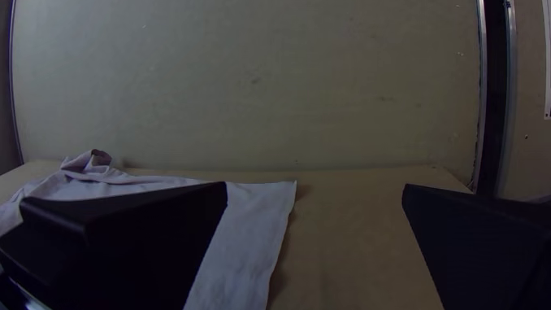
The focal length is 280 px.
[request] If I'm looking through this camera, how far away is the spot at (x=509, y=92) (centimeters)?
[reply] 45.2 cm
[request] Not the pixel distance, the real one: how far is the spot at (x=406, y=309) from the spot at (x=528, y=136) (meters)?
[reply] 0.590 m
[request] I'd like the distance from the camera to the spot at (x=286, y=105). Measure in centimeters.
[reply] 55.7 cm
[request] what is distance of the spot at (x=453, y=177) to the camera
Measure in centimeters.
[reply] 44.6 cm
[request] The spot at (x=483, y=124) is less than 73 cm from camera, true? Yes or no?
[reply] yes
